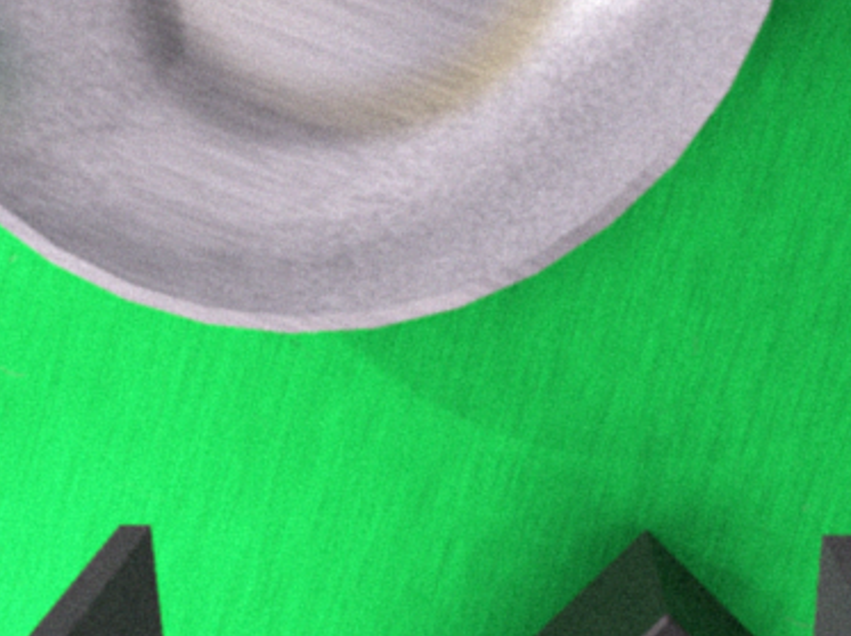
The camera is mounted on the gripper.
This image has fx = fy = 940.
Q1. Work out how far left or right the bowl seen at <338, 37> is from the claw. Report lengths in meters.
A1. 0.04 to the left

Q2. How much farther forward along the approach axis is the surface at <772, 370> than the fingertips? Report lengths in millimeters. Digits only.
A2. 98

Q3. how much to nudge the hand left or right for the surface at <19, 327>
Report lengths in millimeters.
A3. 115 to the left

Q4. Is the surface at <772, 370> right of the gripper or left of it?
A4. right

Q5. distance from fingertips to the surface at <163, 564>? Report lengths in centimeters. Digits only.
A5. 13

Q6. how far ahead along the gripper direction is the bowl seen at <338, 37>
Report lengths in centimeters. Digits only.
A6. 11

